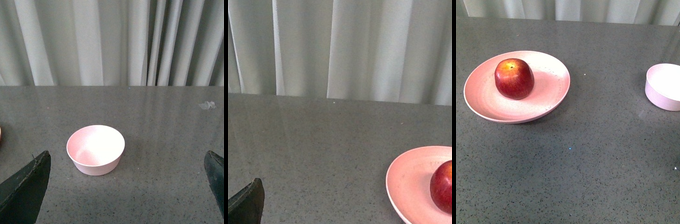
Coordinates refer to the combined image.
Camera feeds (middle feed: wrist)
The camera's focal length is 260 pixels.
What's the forward offset of the plate at column 419, row 197 from the fingertips along the tool axis in millimeters? Answer: 232
which direction should the robot hand go, and how much, to face the plate at column 419, row 197 straight on
Measure in millimeters. Use signs: + is right and down. Answer: [+118, +224]
